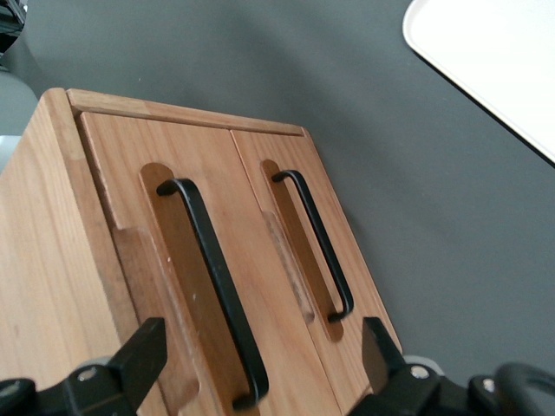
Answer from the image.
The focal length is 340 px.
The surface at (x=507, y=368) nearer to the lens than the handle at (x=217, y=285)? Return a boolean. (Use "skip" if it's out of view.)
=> True
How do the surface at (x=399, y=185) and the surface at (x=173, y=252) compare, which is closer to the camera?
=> Of the surface at (x=399, y=185) and the surface at (x=173, y=252), the one in front from the camera's view is the surface at (x=173, y=252).
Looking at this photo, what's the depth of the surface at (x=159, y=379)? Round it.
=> The z-distance from the camera to the surface at (x=159, y=379) is 8 inches.
